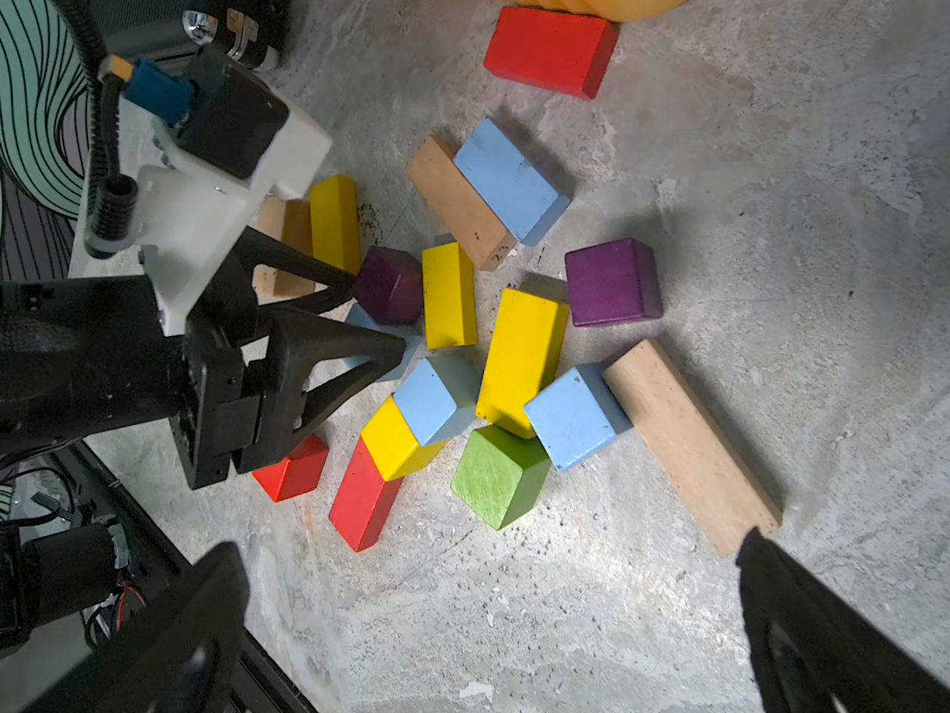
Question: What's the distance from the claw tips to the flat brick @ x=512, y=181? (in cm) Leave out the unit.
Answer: 17.5

